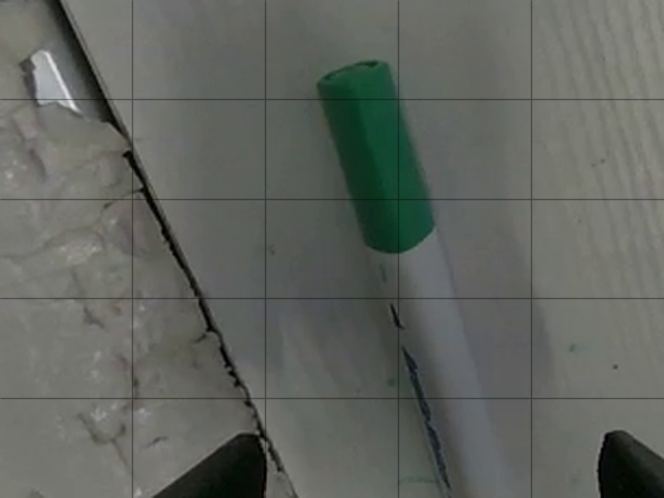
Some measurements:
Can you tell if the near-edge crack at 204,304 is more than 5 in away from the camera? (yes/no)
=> Yes.
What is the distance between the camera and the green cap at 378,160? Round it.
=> Around 6 in.
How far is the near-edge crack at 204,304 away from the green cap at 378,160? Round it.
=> Around 2 in.
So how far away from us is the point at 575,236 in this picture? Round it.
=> Around 6 in.
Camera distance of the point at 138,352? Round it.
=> Around 6 in.
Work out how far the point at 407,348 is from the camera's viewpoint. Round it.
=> Around 6 in.
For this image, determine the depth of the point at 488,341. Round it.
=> Around 6 in.
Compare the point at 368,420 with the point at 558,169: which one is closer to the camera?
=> The point at 558,169.
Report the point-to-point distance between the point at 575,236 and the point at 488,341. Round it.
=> Around 1 in.
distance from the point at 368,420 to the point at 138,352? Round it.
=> Around 2 in.
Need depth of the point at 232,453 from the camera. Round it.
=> Around 5 in.
